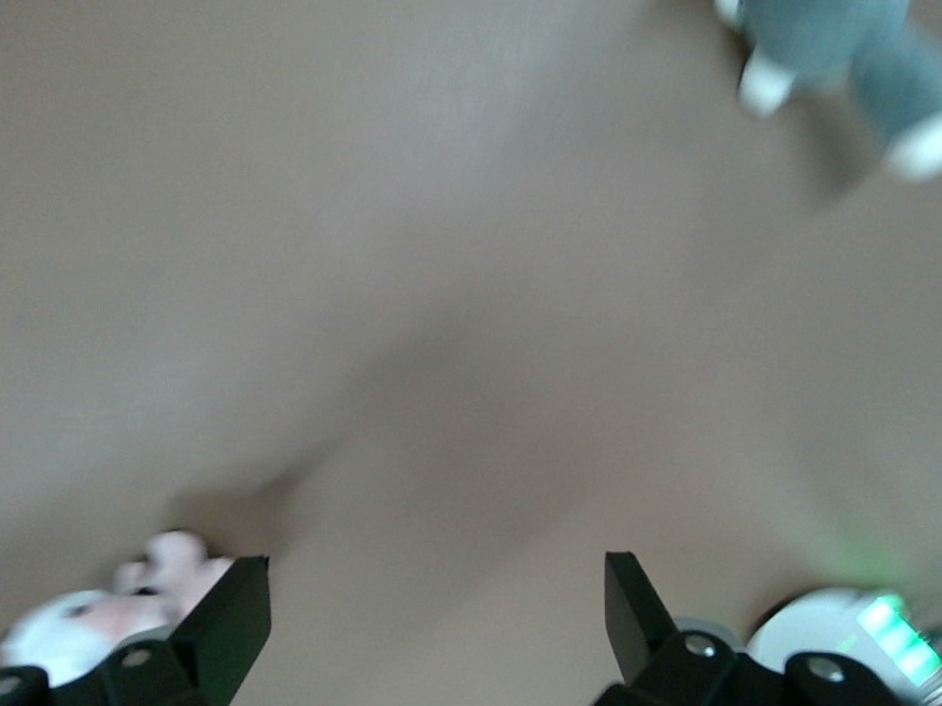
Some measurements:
1. For alignment with the toy @ (813, 44), how should the TCP move across and up or down in its own frame?
Options: left by 24.8 centimeters, up by 24.7 centimeters | left by 24.8 centimeters, down by 24.7 centimeters | right by 24.8 centimeters, down by 24.7 centimeters | right by 24.8 centimeters, up by 24.7 centimeters
right by 24.8 centimeters, up by 24.7 centimeters
2. Determine the axial distance between the fingertips and the toy @ (813, 44).
Options: 50.1 centimeters | 98.6 centimeters | 25.4 centimeters
25.4 centimeters
